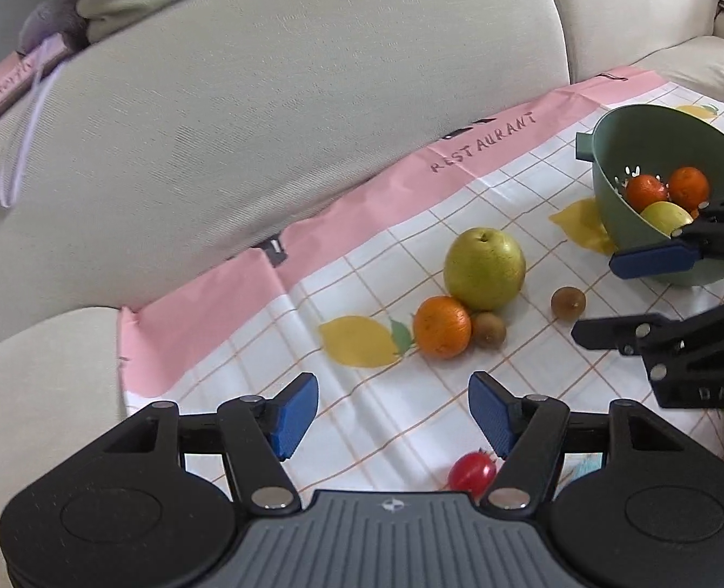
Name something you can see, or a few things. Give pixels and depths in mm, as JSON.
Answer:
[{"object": "orange mandarin", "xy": [441, 327], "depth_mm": 280}, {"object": "checked cloth", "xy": [368, 404], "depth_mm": 290}, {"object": "small kiwi", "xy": [488, 329], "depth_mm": 282}, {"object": "green colander", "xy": [612, 151], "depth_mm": 324}, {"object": "green pear", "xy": [483, 261], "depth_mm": 269}, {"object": "cherry tomato", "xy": [471, 470], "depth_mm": 233}]

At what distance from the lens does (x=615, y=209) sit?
0.867ft

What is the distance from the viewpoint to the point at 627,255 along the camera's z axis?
191 millimetres

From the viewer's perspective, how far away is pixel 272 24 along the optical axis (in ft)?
1.168

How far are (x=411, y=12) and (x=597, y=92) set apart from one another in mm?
285

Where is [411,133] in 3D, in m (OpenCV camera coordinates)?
(0.059, -0.196, 0.464)

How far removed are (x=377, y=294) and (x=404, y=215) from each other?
92mm

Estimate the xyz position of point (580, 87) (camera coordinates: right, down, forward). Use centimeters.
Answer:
(31.3, -30.2, 46.9)

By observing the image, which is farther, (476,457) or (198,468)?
(198,468)

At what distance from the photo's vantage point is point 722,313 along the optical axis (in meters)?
0.106

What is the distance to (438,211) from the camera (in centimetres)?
38.5

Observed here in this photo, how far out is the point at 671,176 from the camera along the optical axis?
12.05 inches

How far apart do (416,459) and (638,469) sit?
8.63 inches

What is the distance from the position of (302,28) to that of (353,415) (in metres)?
0.390

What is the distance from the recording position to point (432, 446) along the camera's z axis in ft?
0.871

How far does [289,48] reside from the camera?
0.372 metres

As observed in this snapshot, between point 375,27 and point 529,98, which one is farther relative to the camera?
point 529,98

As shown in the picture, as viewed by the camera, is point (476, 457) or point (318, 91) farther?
point (318, 91)
